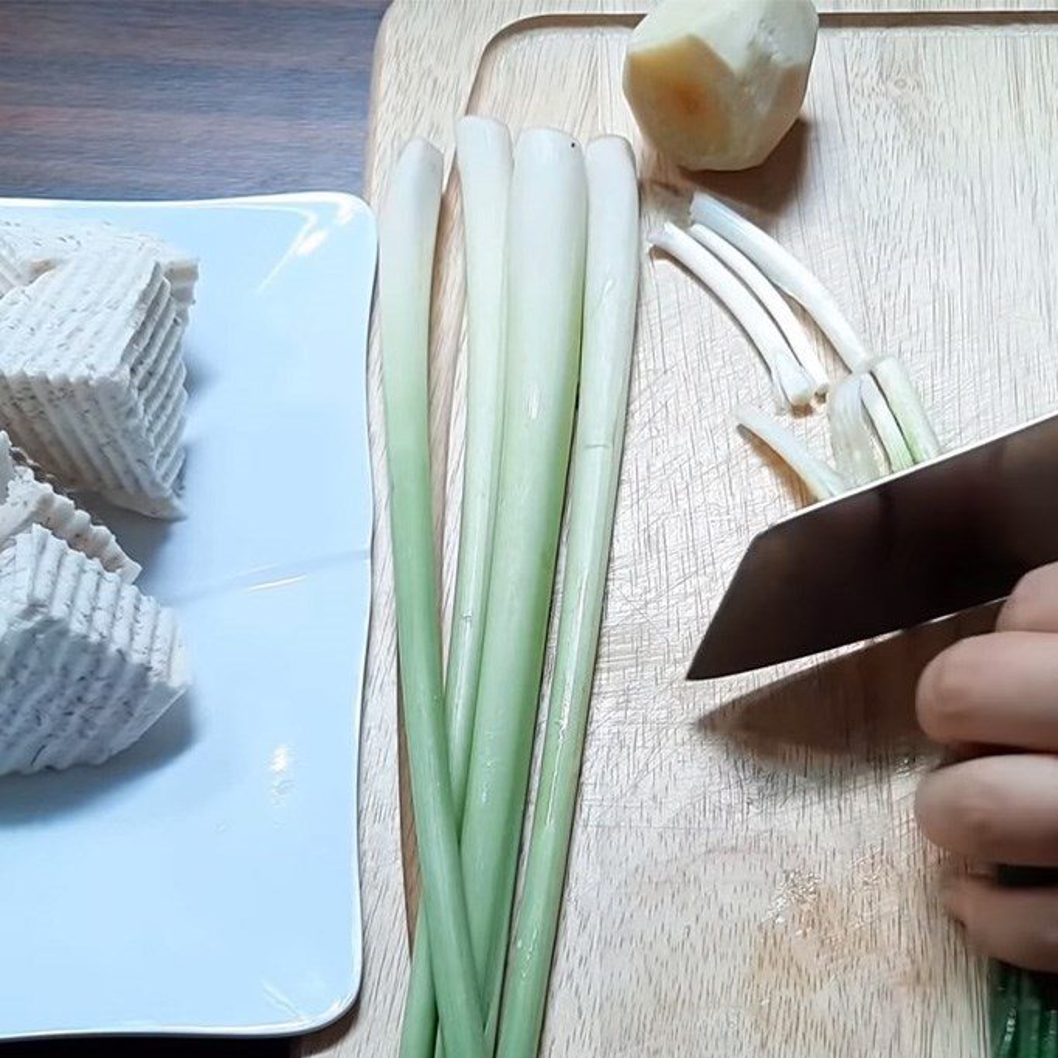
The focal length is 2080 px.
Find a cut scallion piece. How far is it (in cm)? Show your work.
Pixel: (784, 275)
Endpoints: (695, 194), (869, 357)
Span in pixels = √((869 - 695)² + (357 - 194)²) = 238 px
Actual span ≈ 5.2 cm
Distance = focal length × actual span / span in pixels = 2080 × 5.2 / 238 = 45.4 cm
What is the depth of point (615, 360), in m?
0.443
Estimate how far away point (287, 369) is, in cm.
44.5
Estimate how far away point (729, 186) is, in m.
0.476
